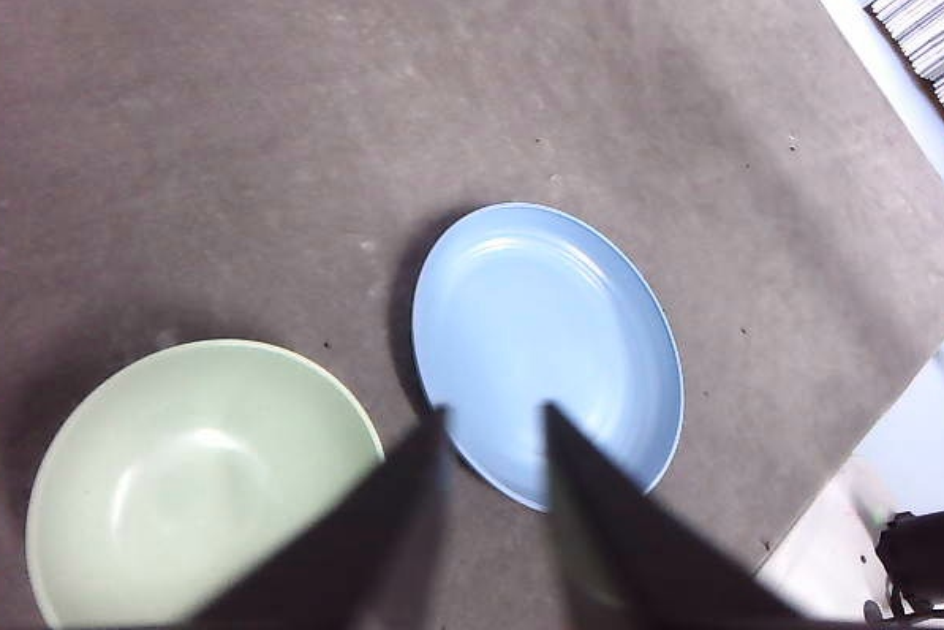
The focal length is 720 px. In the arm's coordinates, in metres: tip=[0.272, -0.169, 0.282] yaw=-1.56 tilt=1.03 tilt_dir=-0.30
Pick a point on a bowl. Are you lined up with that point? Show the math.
Bowl: pixel (201, 480)
Where the gripper would land if lowered vertically: (226, 619)
Offset right in the image ≈ -0.023 m
Offset up in the image ≈ 0.056 m
Image right, in the arm's axes = (cos(yaw), sin(yaw)) = (cos(-1.56), sin(-1.56)) = (0.011, -1.000)
Image up, in the arm's axes = (-sin(yaw), cos(yaw)) = (1.000, 0.011)
Move = offset right · image right + offset up · image up = -0.023 · (0.011, -1.000) + 0.056 · (1.000, 0.011) = (0.056, 0.024) m
Target = tip + move = (0.272, -0.169) + (0.056, 0.024) = (0.328, -0.145) m
Distance to move = √(0.056² + 0.024²) = 0.061 m
Lined up (within 0.02 m)? 0.061 ≥ 0.02, so no
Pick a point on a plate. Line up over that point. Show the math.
Plate: pixel (549, 347)
Where the gripper would land if lowered vertically: (226, 619)
Offset right in the image ≈ 0.167 m
Offset up in the image ≈ 0.166 m
Image right, in the arm's axes = (cos(yaw), sin(yaw)) = (cos(-1.56), sin(-1.56)) = (0.011, -1.000)
Image up, in the arm's axes = (-sin(yaw), cos(yaw)) = (1.000, 0.011)
Move = offset right · image right + offset up · image up = 0.167 · (0.011, -1.000) + 0.166 · (1.000, 0.011) = (0.168, -0.165) m
Target = tip + move = (0.272, -0.169) + (0.168, -0.165) = (0.440, -0.334) m
Distance to move = √(0.168² + (-0.165)²) = 0.235 m
Lined up already (within 0.02 m)? 0.235 ≥ 0.02, so no
